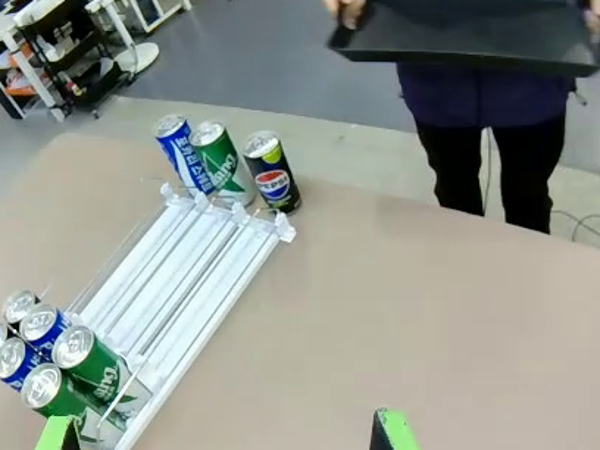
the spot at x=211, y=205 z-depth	77.9 centimeters
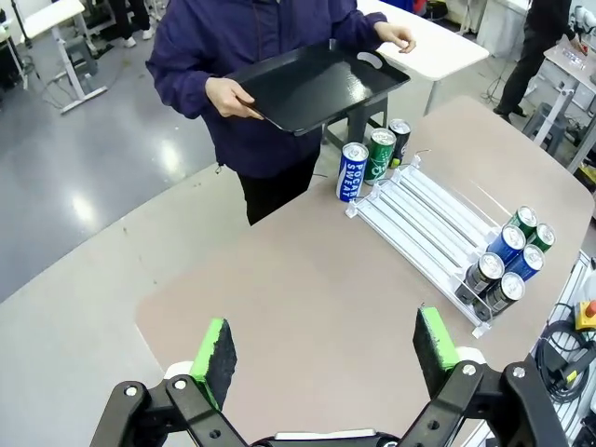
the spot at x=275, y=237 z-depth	68.2 centimeters
